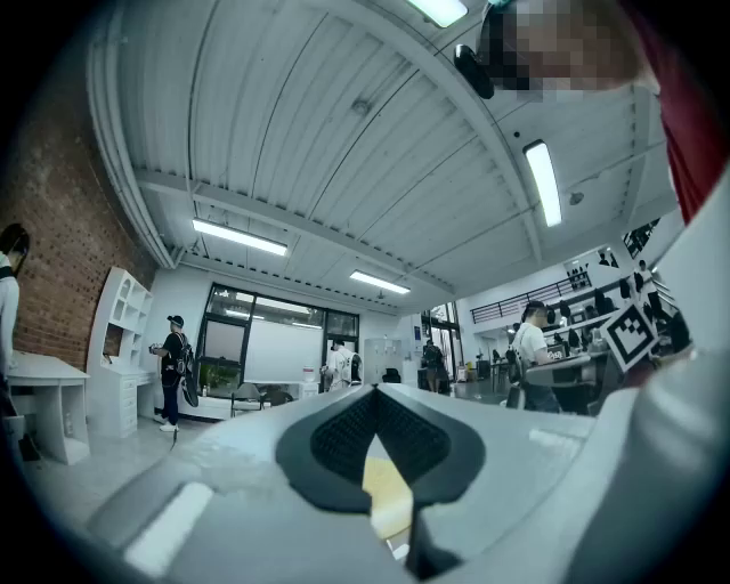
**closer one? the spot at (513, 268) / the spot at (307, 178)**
the spot at (307, 178)

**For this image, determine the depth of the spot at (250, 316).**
~2.99 metres

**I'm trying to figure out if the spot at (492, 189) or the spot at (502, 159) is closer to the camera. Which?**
the spot at (502, 159)

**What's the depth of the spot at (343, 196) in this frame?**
~1.64 metres

